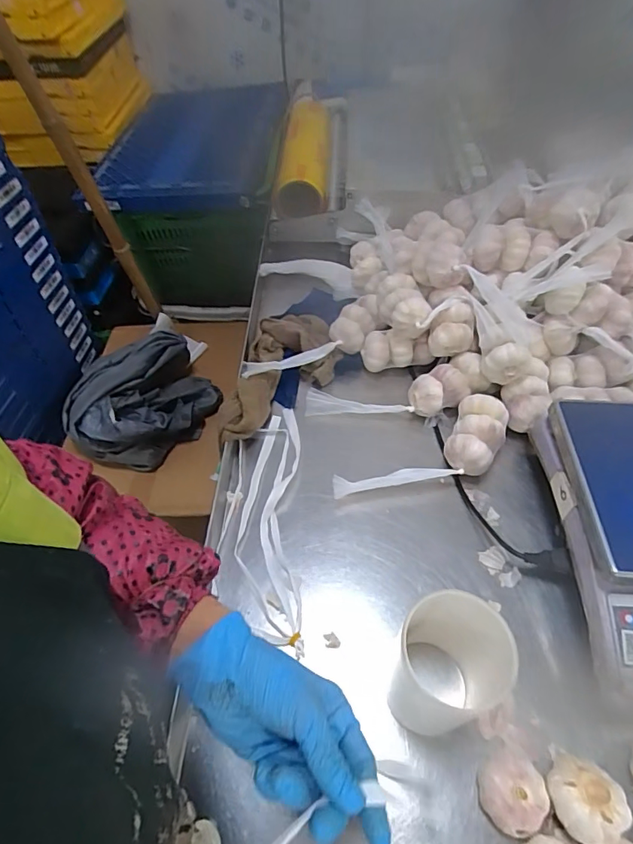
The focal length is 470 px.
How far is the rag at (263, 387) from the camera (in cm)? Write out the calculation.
Edge pixels: (219, 440), (339, 357)
True size: about 21.2 cm
Size in the image = sqrt((339 - 219)^2 + (440 - 357)^2) = 146 px
Depth = focal length * true size / size in the image = 470 * 21.2 / 146 = 68.2 cm
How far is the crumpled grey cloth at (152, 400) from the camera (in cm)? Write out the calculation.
Edge pixels: (65, 433), (188, 343)
True size: about 31.0 cm
Size in the image = sqrt((188 - 65)^2 + (433 - 343)^2) = 152 px
Depth = focal length * true size / size in the image = 470 * 31.0 / 152 = 95.9 cm
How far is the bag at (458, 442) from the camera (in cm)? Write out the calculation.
Edge pixels: (335, 499), (501, 402)
True size: about 24.1 cm
Size in the image = sqrt((501 - 335)^2 + (499 - 402)^2) = 192 px
Depth = focal length * true size / size in the image = 470 * 24.1 / 192 = 59.0 cm
